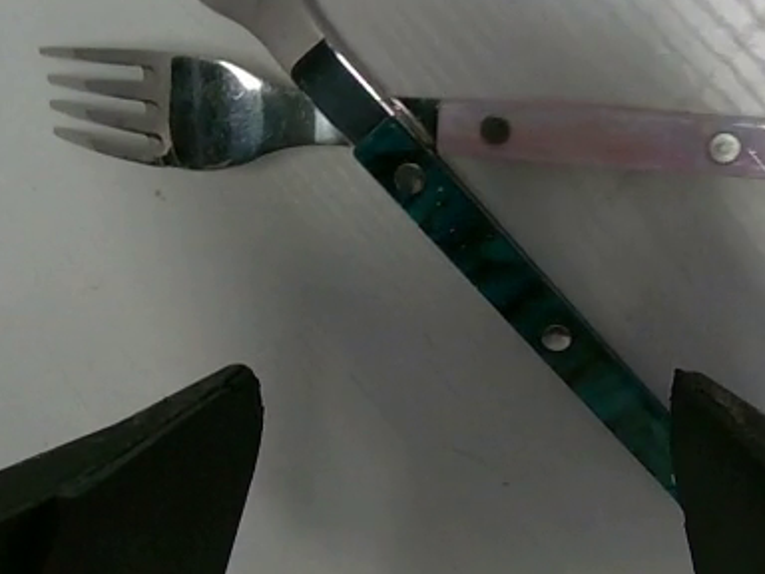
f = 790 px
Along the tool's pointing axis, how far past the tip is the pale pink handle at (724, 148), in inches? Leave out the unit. 1.7
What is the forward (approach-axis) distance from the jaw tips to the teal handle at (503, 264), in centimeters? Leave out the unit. 2.9
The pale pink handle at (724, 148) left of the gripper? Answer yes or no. No
